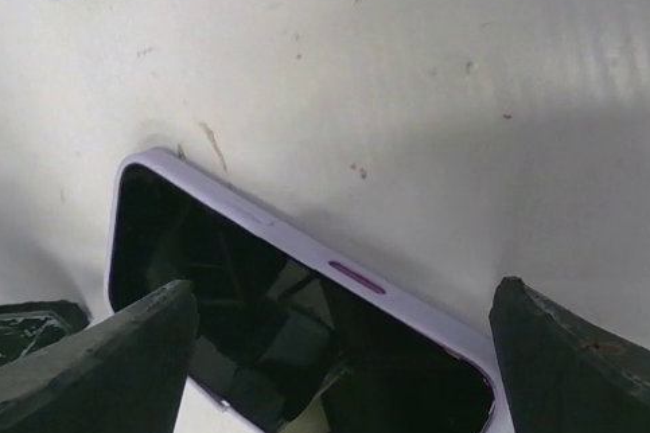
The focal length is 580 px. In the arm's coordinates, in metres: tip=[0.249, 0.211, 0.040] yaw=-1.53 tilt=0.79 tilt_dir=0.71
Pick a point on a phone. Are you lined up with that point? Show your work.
Phone: pixel (349, 370)
Spot straight below the gripper: (396, 260)
Offset right in the picture ≈ -0.010 m
Offset up in the picture ≈ -0.034 m
Picture right, in the arm's axes = (cos(yaw), sin(yaw)) = (cos(-1.53), sin(-1.53)) = (0.041, -0.999)
Picture up, in the arm's axes = (-sin(yaw), cos(yaw)) = (0.999, 0.041)
Move = offset right × picture right + offset up × picture up = -0.010 × (0.041, -0.999) + (-0.034) × (0.999, 0.041) = (-0.034, 0.009) m
Goal = tip + move = (0.249, 0.211) + (-0.034, 0.009) = (0.215, 0.220) m
Distance to move = √((-0.034)² + 0.009²) = 0.035 m
Lined up (within 0.02 m)? 0.035 ≥ 0.02, so no
